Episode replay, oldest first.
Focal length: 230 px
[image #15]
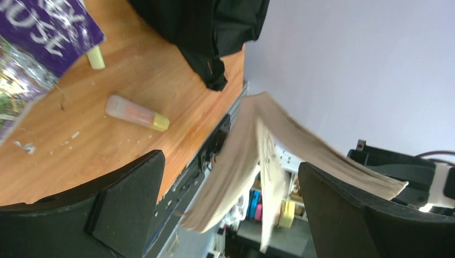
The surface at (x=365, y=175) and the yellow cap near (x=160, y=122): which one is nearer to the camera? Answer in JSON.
{"value": "surface at (x=365, y=175)"}
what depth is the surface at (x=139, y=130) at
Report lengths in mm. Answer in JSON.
{"value_mm": 321}
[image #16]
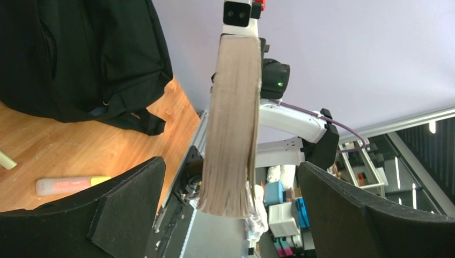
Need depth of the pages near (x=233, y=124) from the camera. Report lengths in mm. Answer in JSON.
{"value_mm": 148}
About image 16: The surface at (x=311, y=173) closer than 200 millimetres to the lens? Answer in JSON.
{"value": true}
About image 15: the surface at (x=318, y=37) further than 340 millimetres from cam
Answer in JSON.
{"value": true}
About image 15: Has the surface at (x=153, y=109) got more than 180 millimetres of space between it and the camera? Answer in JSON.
{"value": true}
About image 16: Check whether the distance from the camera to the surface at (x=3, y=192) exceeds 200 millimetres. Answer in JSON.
{"value": true}
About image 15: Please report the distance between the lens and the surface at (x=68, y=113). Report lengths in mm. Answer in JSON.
{"value_mm": 216}
